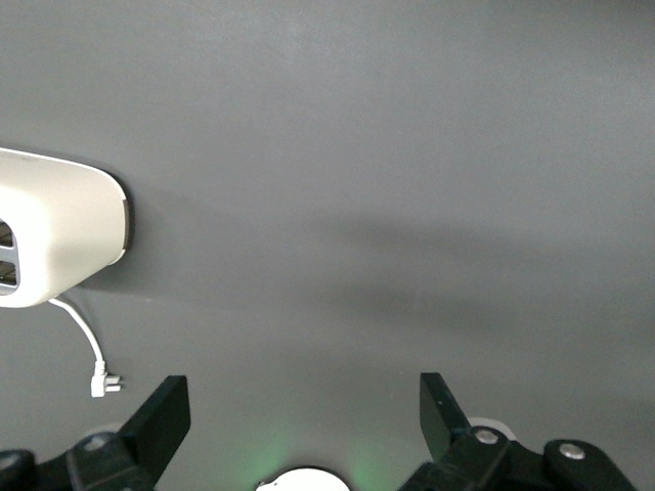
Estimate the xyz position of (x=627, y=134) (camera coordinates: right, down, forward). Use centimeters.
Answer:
(35.7, -13.9, 47.2)

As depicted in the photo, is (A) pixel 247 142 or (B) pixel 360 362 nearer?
(A) pixel 247 142

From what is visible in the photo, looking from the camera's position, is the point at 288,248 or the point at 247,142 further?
the point at 288,248

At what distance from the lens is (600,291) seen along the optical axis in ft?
1.77

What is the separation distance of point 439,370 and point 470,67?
1.365 feet

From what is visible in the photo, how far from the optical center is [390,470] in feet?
2.17

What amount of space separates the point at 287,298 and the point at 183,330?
0.552 feet

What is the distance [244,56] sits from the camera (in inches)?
18.21

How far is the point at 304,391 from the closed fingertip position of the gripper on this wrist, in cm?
48.0

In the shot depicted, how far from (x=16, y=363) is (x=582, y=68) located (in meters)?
0.90

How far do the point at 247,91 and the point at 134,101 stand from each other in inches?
5.58

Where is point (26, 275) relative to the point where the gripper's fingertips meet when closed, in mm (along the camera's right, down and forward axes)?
(-295, -36, 229)

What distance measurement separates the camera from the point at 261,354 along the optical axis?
1.962 feet

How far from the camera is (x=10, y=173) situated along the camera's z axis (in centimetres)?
40.9

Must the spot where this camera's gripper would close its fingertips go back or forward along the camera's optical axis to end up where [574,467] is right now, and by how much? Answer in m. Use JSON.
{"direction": "back", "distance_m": 0.073}

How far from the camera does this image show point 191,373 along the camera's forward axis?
0.62m

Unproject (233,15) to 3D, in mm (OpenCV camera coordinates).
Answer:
(-110, -267, 449)

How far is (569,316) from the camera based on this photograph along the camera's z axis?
554 mm

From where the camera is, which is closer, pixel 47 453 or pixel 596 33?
pixel 596 33

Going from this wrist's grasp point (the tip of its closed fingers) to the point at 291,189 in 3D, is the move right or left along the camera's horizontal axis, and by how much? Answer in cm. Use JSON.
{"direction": "left", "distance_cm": 4.1}

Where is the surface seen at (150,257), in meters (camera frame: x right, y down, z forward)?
(-0.252, 0.010, 0.553)

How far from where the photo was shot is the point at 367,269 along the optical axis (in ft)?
1.78

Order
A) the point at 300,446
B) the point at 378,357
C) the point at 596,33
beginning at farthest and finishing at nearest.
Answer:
1. the point at 300,446
2. the point at 378,357
3. the point at 596,33

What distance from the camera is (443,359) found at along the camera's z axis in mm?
586

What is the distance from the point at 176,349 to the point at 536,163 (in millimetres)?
566

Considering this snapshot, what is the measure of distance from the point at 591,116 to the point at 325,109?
315 millimetres

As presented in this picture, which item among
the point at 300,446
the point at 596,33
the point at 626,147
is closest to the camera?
the point at 596,33
